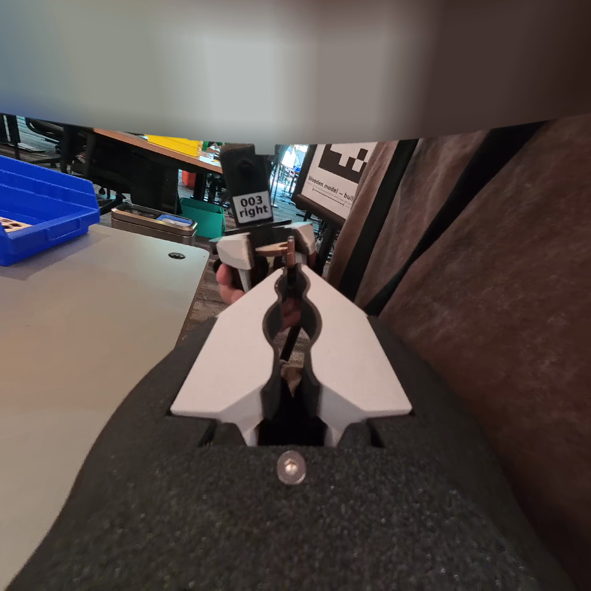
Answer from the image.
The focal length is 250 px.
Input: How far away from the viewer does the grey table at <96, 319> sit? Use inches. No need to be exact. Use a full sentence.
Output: Looking through the camera, the grey table at <96, 319> is about 13 inches away.
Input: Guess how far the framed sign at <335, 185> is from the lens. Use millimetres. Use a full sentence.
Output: From the lens, the framed sign at <335, 185> is about 509 millimetres away.
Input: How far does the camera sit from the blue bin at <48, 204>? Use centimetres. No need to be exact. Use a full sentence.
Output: In camera coordinates, the blue bin at <48, 204> has a depth of 49 centimetres.
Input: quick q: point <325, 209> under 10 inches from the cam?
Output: no
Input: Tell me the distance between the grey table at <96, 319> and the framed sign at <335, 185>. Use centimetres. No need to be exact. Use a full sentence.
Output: The 3D distance between the grey table at <96, 319> and the framed sign at <335, 185> comes to 47 centimetres.
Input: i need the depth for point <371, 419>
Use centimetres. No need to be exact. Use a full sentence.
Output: The range from the camera to point <371, 419> is 6 centimetres.
